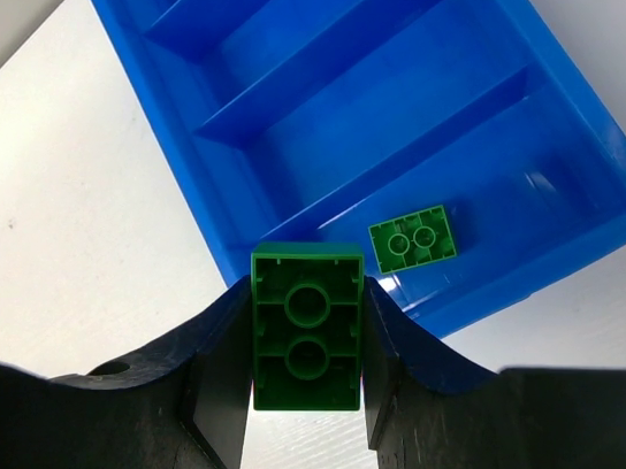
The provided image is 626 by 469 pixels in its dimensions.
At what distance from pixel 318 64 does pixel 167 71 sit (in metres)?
0.10

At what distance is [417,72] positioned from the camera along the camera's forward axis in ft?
0.94

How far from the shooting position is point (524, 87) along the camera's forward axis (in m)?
0.24

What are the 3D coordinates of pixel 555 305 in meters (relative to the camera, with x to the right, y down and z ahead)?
(0.141, 0.041, 0.258)

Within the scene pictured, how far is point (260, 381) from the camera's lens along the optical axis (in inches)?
5.16

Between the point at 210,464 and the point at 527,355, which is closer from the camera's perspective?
the point at 210,464

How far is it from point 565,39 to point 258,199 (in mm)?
216

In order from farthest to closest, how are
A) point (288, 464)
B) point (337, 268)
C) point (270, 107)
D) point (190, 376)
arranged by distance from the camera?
point (288, 464) → point (270, 107) → point (337, 268) → point (190, 376)

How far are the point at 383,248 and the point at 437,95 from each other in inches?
4.06

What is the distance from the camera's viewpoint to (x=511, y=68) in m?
0.26

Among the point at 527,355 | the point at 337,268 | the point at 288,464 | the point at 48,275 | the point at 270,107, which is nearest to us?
the point at 337,268

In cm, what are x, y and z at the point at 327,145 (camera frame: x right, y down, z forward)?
(1.0, -6.2, 31.3)

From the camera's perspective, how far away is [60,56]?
0.42 m

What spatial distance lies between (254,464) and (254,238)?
179 millimetres

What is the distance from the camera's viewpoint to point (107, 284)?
15.65 inches

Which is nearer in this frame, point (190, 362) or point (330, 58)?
point (190, 362)

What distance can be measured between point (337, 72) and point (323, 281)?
211 mm

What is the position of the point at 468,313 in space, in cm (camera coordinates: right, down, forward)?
(7.1, 3.6, 20.2)

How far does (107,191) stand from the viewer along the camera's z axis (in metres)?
0.40

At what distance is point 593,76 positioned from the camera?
0.25 metres

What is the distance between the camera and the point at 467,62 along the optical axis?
0.28 meters

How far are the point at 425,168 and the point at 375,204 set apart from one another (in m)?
0.04

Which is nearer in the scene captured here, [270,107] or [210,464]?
[210,464]
